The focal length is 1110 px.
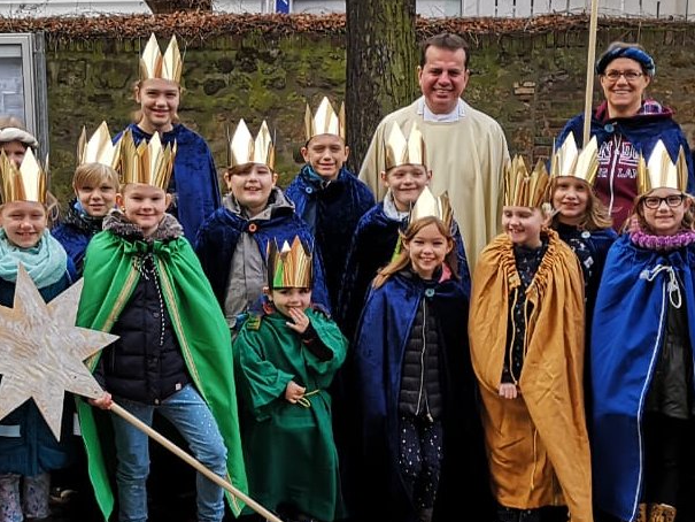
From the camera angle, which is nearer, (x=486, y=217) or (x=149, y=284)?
(x=149, y=284)

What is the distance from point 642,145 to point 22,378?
9.47ft

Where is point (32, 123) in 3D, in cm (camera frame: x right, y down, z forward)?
(-264, -115, 928)

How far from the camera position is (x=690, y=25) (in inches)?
390

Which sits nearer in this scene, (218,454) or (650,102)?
(218,454)

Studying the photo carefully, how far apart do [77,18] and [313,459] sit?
7.35 meters

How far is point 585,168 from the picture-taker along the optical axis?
4.52 meters

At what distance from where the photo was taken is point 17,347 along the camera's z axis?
381cm

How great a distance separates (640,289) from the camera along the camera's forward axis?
14.2ft

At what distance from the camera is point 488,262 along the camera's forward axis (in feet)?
14.7

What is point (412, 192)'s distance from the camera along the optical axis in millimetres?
4653

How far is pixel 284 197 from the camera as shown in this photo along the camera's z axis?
4.60m

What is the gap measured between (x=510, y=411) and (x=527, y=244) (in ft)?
2.22

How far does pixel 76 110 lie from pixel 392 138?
6.68 meters

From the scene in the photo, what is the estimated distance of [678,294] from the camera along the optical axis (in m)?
4.33

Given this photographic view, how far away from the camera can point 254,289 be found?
4501 mm

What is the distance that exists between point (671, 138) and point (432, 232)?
1313mm

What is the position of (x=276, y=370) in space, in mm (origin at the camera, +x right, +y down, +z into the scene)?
(-281, 433, 4402)

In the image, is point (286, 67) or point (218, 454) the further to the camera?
point (286, 67)

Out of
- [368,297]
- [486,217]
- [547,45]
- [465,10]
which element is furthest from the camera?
[465,10]

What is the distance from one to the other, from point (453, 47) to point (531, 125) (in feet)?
17.0

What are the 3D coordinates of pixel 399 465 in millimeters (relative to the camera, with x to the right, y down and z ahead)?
(210, 830, 4551)

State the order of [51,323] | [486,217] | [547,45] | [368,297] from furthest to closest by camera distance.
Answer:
[547,45]
[486,217]
[368,297]
[51,323]
